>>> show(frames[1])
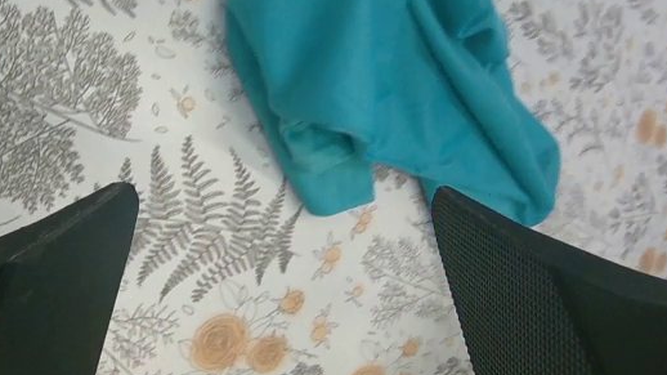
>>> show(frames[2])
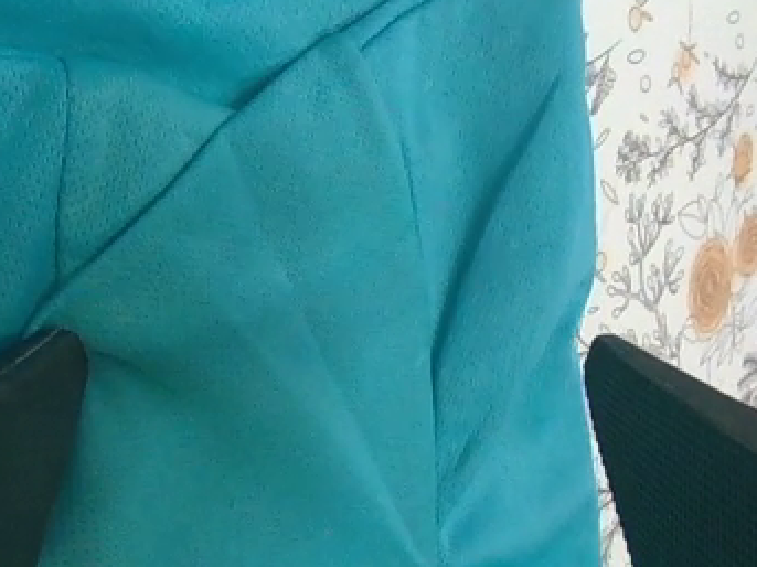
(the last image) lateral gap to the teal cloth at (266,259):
left 12 mm
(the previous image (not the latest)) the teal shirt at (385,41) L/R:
right
